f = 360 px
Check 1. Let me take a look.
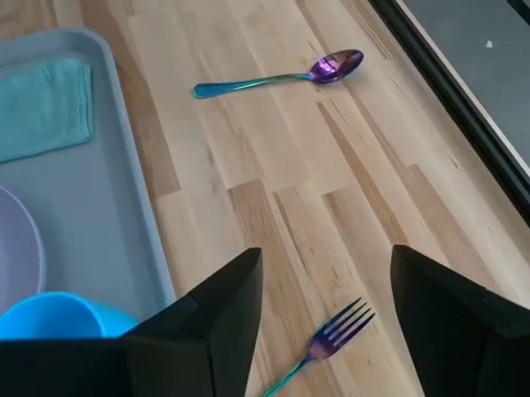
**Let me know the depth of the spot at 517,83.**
1440mm

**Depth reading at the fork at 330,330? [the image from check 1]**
324mm

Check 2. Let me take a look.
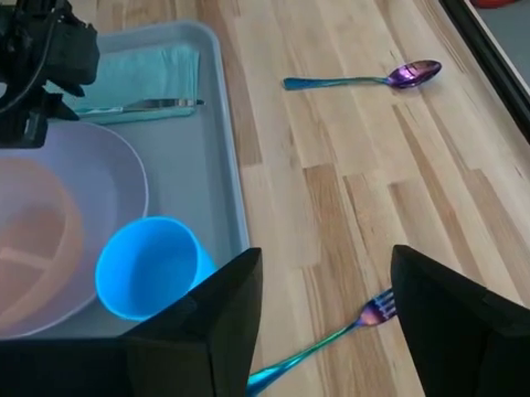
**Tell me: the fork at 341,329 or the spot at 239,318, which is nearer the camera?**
the spot at 239,318

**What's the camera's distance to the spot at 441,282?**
75mm

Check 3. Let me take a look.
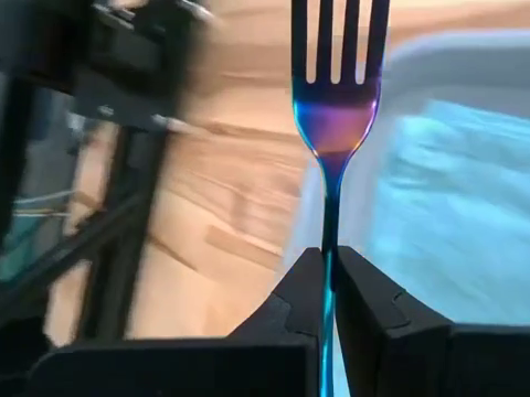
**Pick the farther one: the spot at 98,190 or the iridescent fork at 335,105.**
the spot at 98,190

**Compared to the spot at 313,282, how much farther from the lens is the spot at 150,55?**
263mm

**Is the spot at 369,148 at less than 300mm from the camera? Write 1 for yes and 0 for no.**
1

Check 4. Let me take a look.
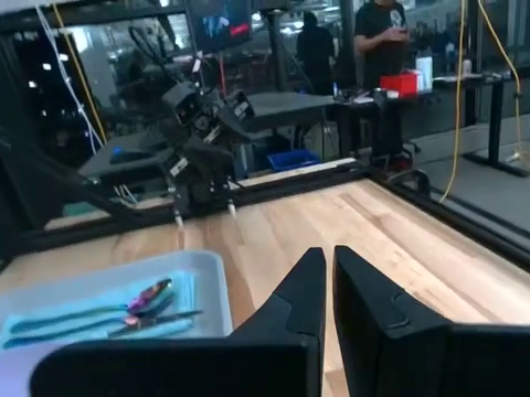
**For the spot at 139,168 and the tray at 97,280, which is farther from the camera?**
the spot at 139,168

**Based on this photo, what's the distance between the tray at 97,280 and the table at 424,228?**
499mm

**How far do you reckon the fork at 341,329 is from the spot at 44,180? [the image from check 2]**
338mm

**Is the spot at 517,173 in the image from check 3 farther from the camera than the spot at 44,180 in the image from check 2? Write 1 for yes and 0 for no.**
0

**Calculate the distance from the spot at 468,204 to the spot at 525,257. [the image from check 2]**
77mm

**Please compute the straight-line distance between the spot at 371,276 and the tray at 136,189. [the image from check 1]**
250mm

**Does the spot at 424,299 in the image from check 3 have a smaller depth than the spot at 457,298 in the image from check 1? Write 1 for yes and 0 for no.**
0

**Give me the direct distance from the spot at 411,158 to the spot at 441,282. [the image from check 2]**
377mm

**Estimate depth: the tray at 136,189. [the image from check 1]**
374mm

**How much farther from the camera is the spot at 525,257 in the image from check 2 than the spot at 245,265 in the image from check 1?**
262mm

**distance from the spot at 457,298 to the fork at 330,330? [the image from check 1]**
276mm

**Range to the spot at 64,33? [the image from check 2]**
357mm

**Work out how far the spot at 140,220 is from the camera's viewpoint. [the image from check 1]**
371mm

